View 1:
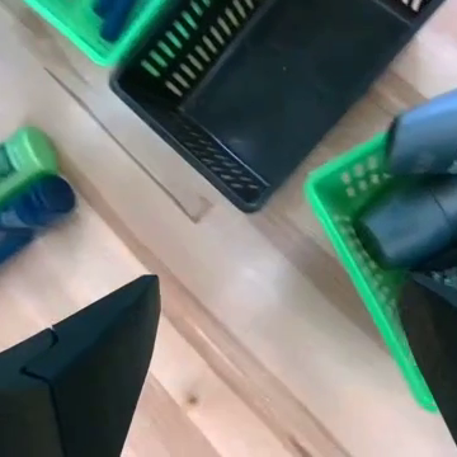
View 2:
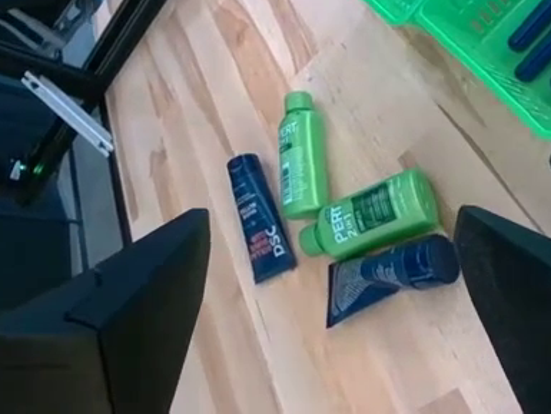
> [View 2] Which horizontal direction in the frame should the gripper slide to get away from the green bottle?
left
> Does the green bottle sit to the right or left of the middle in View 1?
left
